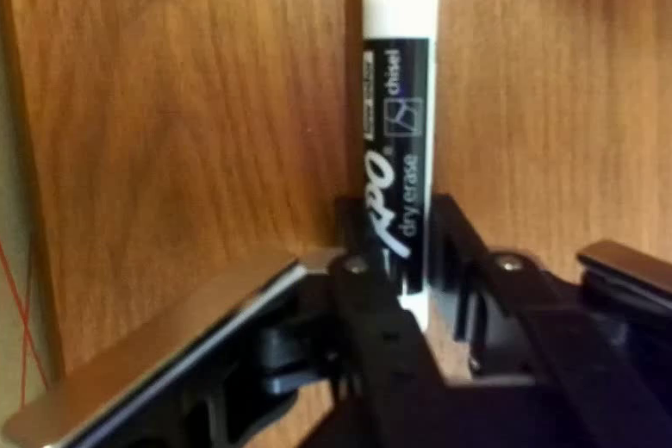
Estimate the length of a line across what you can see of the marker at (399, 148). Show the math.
Physical size ~ 1.7 cm
Edge pixels: (364, 147), (432, 149)
Apparent size = sqrt((432 - 364)**2 + (149 - 147)**2) = 68 px
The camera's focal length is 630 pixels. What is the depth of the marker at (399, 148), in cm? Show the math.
Distance = focal length * physical size / apparent size = 630 * 1.7 / 68 = 15.8 cm
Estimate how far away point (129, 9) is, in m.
0.167
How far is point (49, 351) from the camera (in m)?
0.188
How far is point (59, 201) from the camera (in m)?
0.174
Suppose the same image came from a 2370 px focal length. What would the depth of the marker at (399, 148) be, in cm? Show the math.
Distance = focal length * physical size / apparent size = 2370 * 1.7 / 68 = 59.2 cm
